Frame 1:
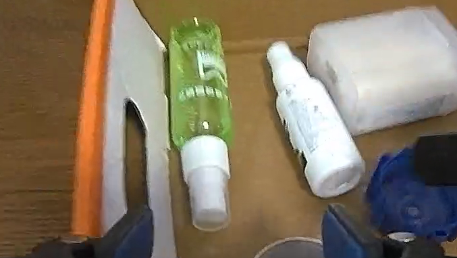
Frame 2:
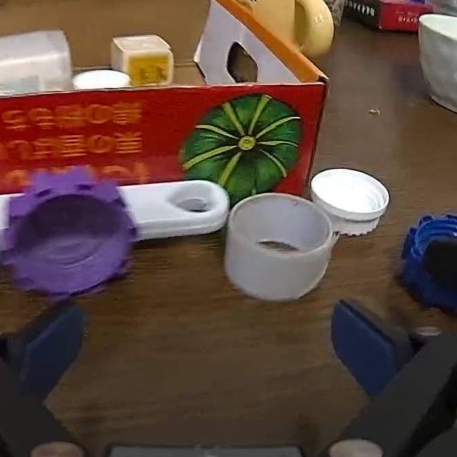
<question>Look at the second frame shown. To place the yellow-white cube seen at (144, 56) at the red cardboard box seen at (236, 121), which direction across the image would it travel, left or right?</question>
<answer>Right.</answer>
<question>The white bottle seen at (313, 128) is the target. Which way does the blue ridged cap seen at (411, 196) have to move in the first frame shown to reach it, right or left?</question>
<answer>Left.</answer>
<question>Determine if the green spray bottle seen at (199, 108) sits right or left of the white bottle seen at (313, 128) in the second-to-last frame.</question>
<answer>Left.</answer>
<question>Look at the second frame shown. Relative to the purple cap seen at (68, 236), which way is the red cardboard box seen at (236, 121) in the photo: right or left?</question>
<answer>Right.</answer>
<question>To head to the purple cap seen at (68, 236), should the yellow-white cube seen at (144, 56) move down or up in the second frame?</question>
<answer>Down.</answer>
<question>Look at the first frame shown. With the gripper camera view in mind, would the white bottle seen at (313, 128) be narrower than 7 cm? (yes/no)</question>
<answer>Yes.</answer>
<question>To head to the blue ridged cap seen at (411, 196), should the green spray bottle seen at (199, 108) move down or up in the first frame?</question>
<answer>Down.</answer>
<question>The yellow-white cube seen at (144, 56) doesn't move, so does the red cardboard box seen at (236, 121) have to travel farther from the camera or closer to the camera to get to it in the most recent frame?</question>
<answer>Farther.</answer>
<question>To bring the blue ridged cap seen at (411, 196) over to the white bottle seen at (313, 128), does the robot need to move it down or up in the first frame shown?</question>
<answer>Up.</answer>
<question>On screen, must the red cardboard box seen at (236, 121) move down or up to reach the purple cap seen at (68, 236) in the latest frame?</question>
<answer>Down.</answer>
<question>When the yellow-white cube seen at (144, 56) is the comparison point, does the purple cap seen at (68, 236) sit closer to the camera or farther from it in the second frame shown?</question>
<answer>Closer.</answer>
